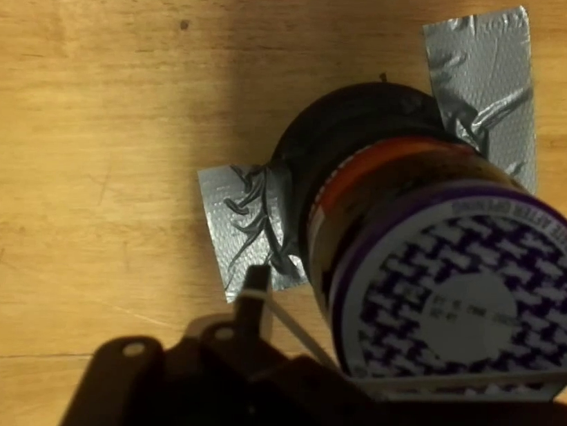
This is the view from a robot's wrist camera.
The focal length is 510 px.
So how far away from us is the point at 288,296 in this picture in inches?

Approx. 10.4 inches.

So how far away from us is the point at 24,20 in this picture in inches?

Approx. 8.9 inches.

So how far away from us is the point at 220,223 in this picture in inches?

Approx. 9.9 inches.

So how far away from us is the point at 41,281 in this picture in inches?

Approx. 10.3 inches.

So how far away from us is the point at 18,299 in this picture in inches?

Approx. 10.5 inches.

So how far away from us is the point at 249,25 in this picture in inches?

Approx. 8.9 inches.

